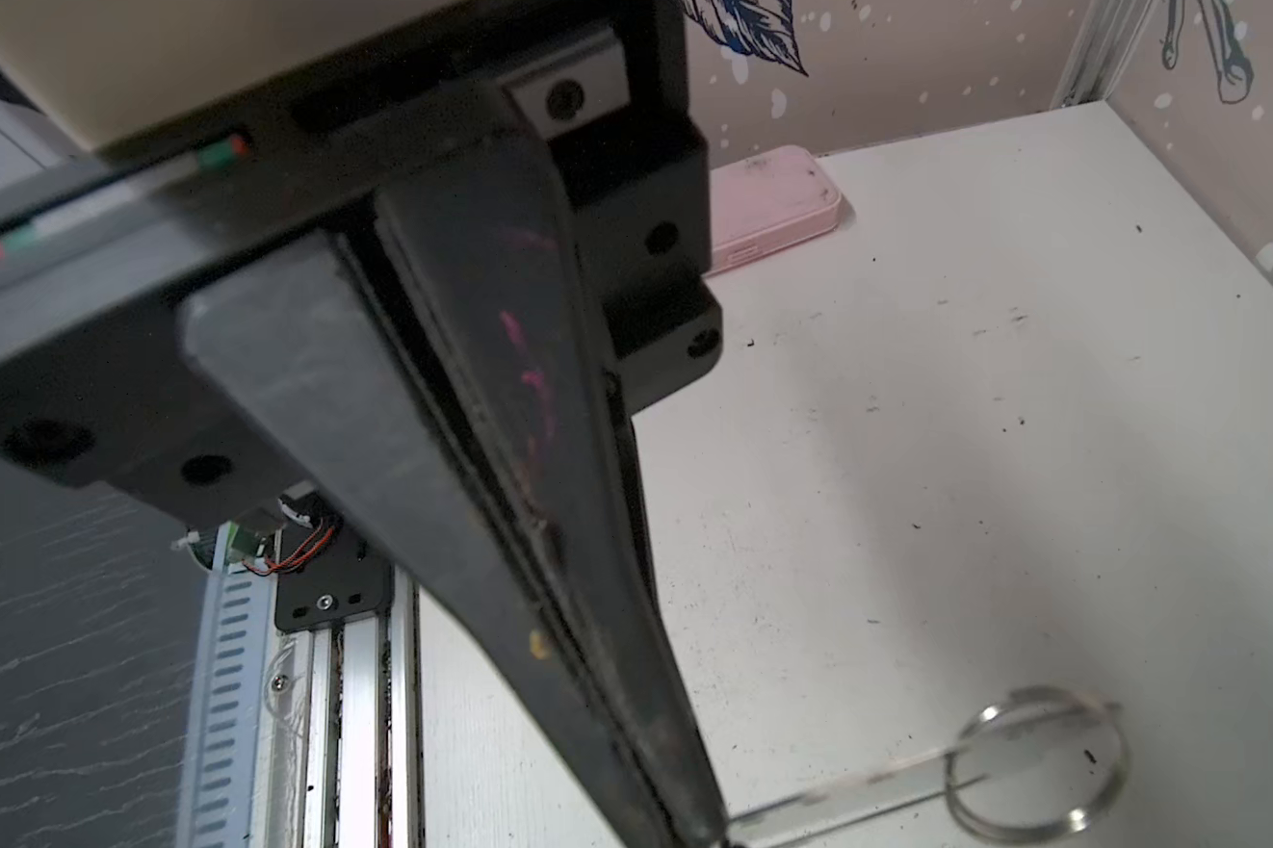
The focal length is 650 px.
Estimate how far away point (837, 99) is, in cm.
67.0
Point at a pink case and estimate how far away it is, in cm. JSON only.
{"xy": [774, 197], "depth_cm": 56.8}
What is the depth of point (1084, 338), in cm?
52.1
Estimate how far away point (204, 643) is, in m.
0.422
